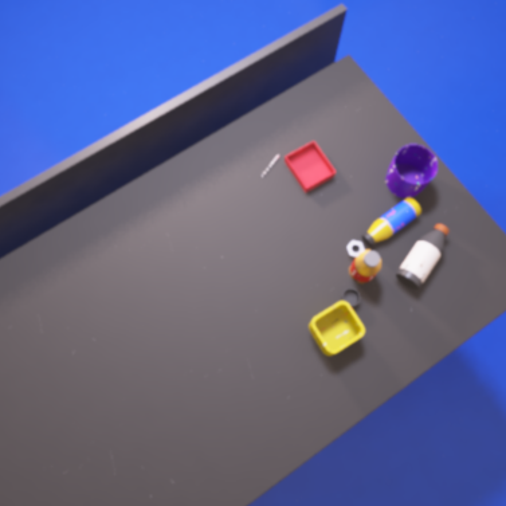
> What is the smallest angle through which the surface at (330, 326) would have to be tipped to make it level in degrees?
0
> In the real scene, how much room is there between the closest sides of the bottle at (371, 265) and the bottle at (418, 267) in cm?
4.2
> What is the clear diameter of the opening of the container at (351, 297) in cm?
3.4
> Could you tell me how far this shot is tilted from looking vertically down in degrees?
15
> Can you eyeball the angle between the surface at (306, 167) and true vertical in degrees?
90
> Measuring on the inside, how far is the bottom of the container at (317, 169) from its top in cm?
2.6
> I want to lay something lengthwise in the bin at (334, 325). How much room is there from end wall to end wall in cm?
7.7
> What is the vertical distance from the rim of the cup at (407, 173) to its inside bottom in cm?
8.8
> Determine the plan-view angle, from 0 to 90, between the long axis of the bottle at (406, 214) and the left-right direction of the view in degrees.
36
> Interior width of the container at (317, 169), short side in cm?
7.5
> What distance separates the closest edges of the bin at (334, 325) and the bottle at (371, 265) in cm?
6.4
